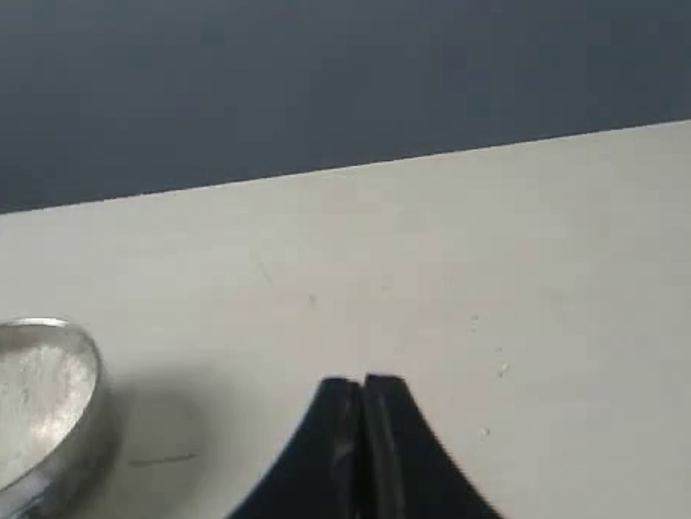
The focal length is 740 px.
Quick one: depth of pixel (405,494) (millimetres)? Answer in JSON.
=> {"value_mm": 82}
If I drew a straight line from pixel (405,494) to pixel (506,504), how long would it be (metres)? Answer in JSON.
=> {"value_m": 0.331}
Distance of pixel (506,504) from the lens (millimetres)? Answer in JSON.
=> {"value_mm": 389}
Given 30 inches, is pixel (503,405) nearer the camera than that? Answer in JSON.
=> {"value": true}
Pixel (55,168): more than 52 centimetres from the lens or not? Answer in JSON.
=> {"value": true}
